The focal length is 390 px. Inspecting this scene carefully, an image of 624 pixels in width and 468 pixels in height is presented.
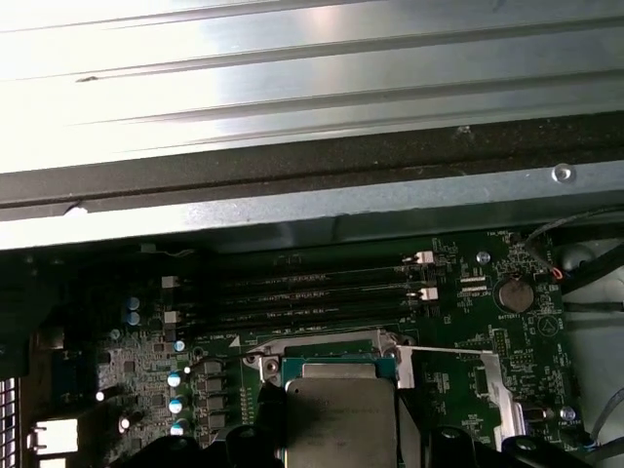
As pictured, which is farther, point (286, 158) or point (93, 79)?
point (93, 79)

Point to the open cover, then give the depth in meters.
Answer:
(491, 375), 0.177 meters

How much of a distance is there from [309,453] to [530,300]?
6.30 inches

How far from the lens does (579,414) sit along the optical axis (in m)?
0.221

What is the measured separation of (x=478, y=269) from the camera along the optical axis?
23.4 centimetres

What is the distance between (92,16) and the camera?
0.951 feet

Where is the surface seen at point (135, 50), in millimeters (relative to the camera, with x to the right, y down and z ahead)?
(-132, -141, 285)

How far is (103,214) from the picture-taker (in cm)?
9.1

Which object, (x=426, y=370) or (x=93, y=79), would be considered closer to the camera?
(x=426, y=370)

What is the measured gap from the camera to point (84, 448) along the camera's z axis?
8.18 inches

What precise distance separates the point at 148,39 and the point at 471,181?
28.7 centimetres

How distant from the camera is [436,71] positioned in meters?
0.277

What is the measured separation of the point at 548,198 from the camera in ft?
0.300

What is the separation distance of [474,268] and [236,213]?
186 mm

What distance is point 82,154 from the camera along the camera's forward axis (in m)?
0.279

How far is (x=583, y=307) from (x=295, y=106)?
0.768 ft

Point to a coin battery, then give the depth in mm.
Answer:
(513, 295), 225 mm

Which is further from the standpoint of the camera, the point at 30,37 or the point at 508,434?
the point at 30,37

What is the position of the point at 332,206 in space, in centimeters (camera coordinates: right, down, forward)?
(0.5, -0.8, 9.0)

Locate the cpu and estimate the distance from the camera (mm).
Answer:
[342, 418], 142 mm
